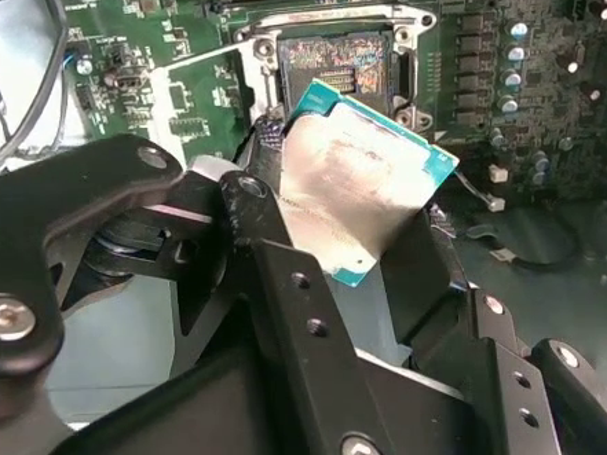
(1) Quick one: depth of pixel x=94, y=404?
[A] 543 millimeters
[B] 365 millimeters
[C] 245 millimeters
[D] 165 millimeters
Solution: [C] 245 millimeters
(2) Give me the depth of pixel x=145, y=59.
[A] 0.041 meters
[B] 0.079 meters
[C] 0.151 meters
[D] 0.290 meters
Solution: [D] 0.290 meters
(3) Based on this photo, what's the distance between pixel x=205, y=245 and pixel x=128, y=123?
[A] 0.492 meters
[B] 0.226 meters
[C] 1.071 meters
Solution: [B] 0.226 meters
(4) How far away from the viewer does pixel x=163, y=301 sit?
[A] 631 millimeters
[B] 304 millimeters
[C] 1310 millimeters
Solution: [B] 304 millimeters
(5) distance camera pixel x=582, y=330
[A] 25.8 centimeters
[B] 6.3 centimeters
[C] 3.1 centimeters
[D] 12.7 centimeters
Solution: [A] 25.8 centimeters
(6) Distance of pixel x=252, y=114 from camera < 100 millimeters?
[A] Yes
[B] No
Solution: [B] No
